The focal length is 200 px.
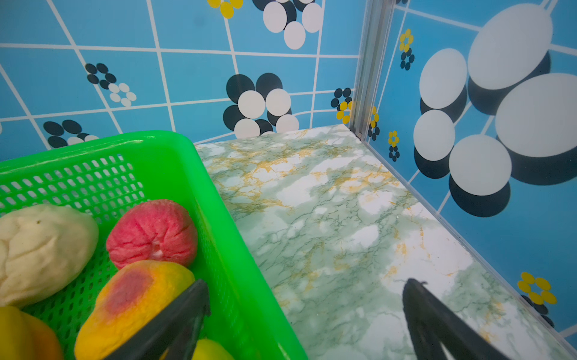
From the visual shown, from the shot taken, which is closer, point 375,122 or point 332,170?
point 332,170

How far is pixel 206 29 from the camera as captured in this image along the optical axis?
0.345 m

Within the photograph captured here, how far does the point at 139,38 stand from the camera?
32.5 centimetres

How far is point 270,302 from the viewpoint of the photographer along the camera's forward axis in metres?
0.105

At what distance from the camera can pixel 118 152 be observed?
23.0 centimetres

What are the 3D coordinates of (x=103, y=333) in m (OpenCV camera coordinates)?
(-0.117, 0.088, 0.120)

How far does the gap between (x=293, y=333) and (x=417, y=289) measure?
5.9cm

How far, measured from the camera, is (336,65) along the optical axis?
0.443 metres

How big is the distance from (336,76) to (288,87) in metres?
0.113

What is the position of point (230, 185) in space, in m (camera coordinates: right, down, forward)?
(-0.107, 0.013, 0.321)

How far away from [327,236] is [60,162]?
0.302 meters

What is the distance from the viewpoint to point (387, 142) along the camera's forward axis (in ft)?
1.490

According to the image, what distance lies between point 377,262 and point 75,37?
20.57 inches

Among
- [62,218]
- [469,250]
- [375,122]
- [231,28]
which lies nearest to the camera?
[62,218]

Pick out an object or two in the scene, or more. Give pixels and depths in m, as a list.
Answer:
- red blotch [134,298]: 0.133 m

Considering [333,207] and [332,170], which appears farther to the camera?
[332,170]

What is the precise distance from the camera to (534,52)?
207 millimetres

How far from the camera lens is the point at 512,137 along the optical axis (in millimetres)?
237
